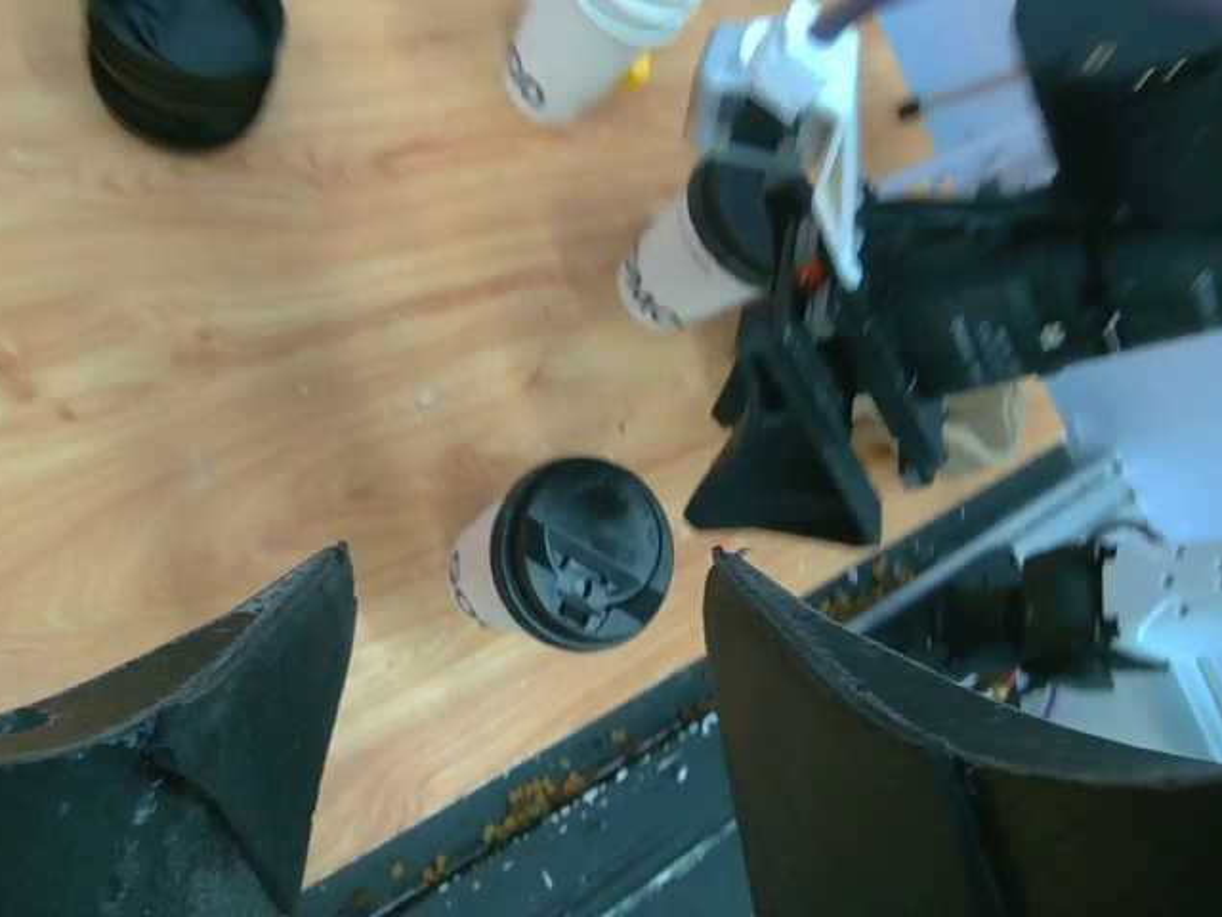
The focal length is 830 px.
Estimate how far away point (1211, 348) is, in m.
0.69
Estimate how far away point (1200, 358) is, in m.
0.70
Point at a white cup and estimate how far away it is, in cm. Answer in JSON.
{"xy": [579, 42], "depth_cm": 48.9}
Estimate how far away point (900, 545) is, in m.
0.64
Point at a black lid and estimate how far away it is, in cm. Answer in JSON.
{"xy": [180, 52], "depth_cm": 40.2}
